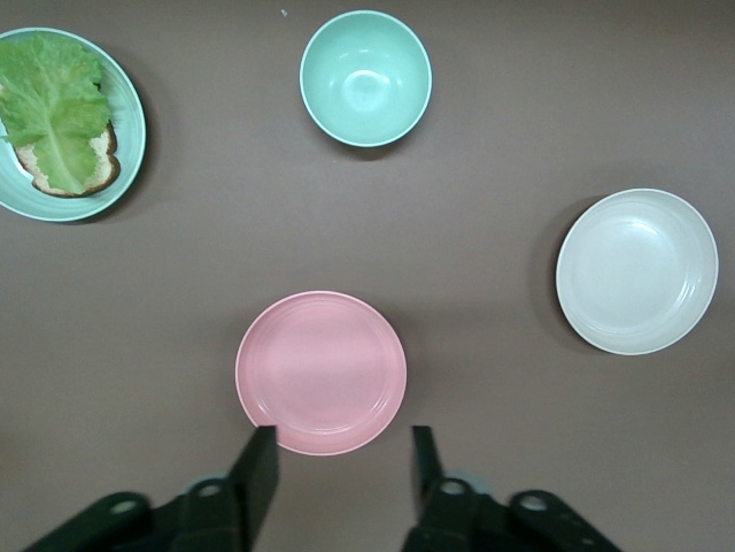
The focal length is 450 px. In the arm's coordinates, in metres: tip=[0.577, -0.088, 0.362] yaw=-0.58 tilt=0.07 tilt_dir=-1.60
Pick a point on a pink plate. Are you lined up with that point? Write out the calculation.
Pink plate: pixel (319, 367)
Spot straight below the gripper: (351, 288)
Offset right in the image: about -0.041 m
Offset up in the image: about -0.093 m
Image right, in the arm's axes = (cos(yaw), sin(yaw)) = (cos(-0.58), sin(-0.58)) = (0.836, -0.548)
Image up, in the arm's axes = (-sin(yaw), cos(yaw)) = (0.548, 0.836)
Move = offset right * image right + offset up * image up = -0.041 * (0.836, -0.548) + (-0.093) * (0.548, 0.836) = (-0.085, -0.055) m
Target = tip + move = (0.577, -0.088) + (-0.085, -0.055) = (0.492, -0.143) m
Distance to move = sqrt((-0.085)^2 + (-0.055)^2) = 0.101 m
Lined up (within 0.02 m)? 0.101 >= 0.02, so no
